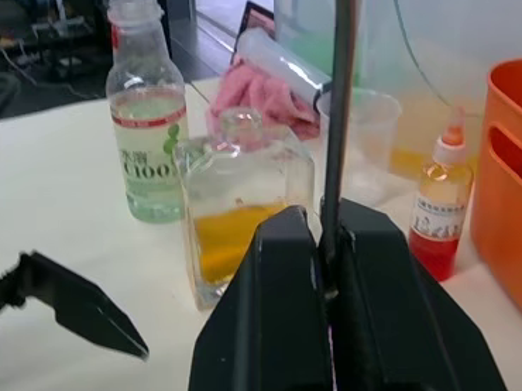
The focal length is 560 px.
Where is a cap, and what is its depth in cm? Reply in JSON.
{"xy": [131, 9], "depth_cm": 42.2}
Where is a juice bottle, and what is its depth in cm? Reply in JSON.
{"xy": [446, 177], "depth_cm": 39.9}
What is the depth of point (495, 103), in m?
0.393
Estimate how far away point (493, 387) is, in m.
0.061
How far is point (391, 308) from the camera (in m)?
0.066
